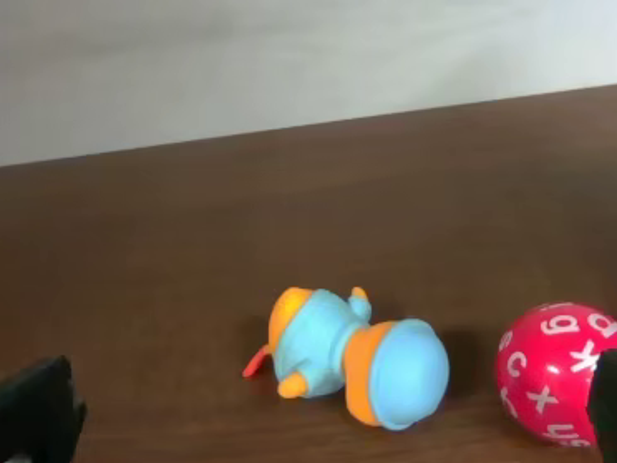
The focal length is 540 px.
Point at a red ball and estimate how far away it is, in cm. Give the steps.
Pixel: (568, 372)
Endpoints: (528, 430), (591, 307)
Apparent size = sqrt((591 - 528)**2 + (430 - 307)**2) = 138 px
Actual size ~ 6.3 cm
Depth = focal length * actual size / apparent size = 540 * 6.3 / 138 = 24.7 cm
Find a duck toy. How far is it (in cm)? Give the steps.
Pixel: (357, 364)
Endpoints: (270, 318), (439, 398)
Apparent size = sqrt((439 - 270)**2 + (398 - 318)**2) = 187 px
Actual size ~ 9.9 cm
Depth = focal length * actual size / apparent size = 540 * 9.9 / 187 = 28.6 cm
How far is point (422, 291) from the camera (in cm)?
36.0
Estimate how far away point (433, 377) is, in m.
0.258
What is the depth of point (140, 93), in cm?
61.5
